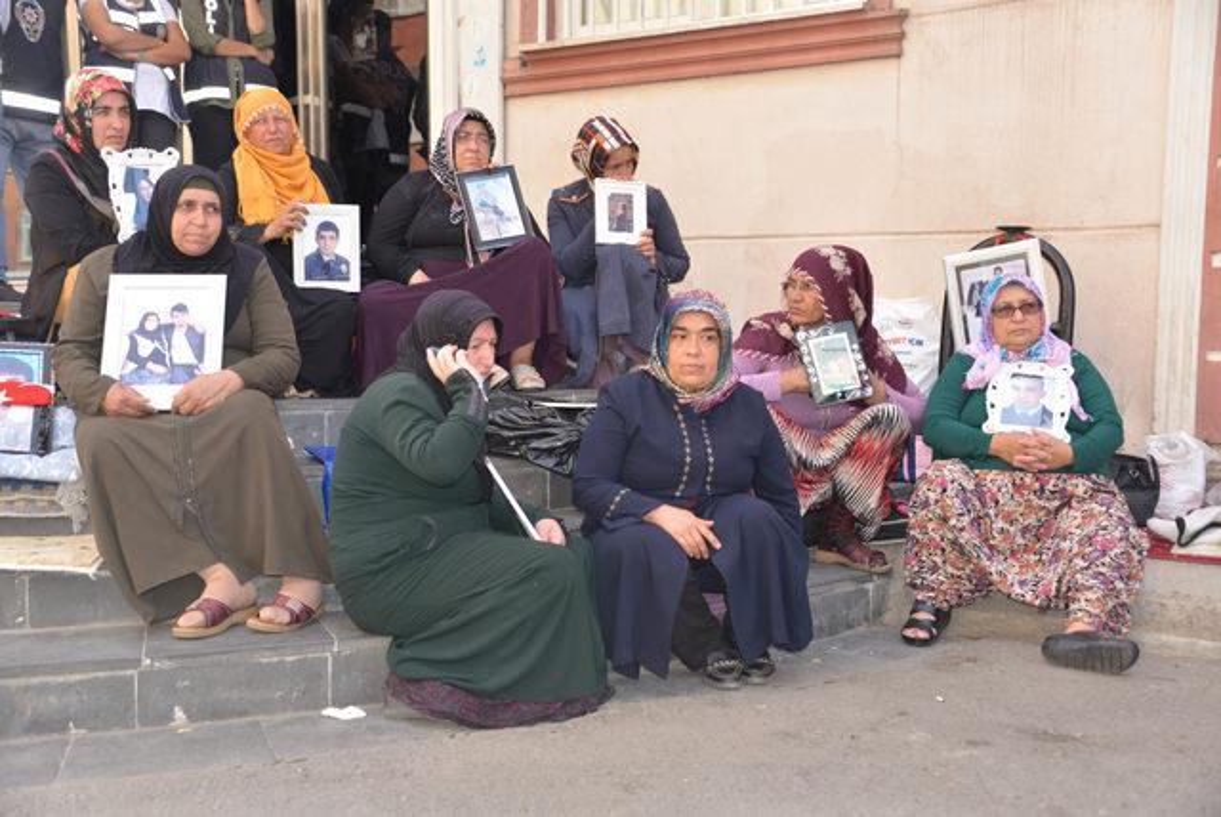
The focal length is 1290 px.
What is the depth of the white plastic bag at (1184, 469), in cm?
554.7
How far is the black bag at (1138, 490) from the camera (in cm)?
547.7
